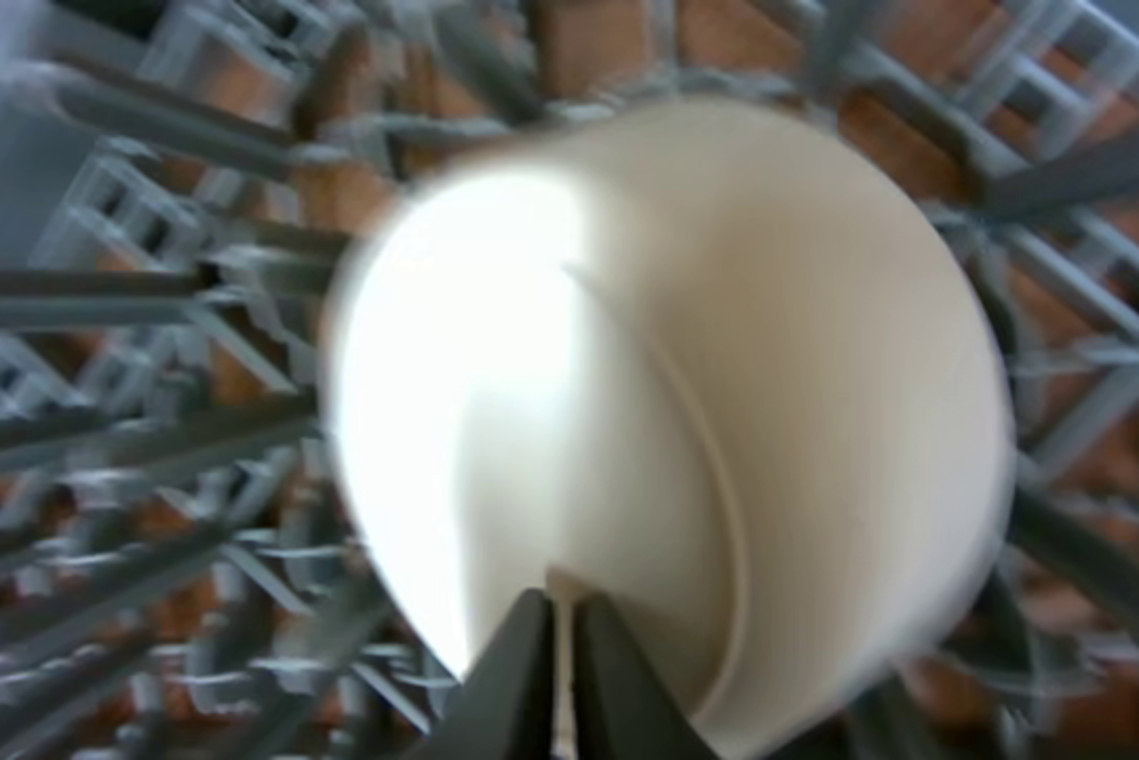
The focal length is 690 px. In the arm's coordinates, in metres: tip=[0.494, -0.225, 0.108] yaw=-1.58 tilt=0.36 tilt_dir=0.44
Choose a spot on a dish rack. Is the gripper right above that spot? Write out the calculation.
Dish rack: pixel (222, 613)
Where the gripper would land: (620, 468)
Error right in the picture ≈ -0.121 m
Error up in the picture ≈ -0.049 m
Picture right, in the arm's axes = (cos(yaw), sin(yaw)) = (cos(-1.58), sin(-1.58)) = (-0.009, -1.000)
Picture up, in the arm's axes = (-sin(yaw), cos(yaw)) = (1.000, -0.009)
Move = error right · picture right + error up · picture up = -0.121 · (-0.009, -1.000) + (-0.049) · (1.000, -0.009) = (-0.048, 0.121) m
Target = tip + move = (0.494, -0.225) + (-0.048, 0.121) = (0.446, -0.104) m
Distance to move = √((-0.048)² + 0.121²) = 0.130 m
Lined up (within 0.02 m)? 0.130 ≥ 0.02, so no
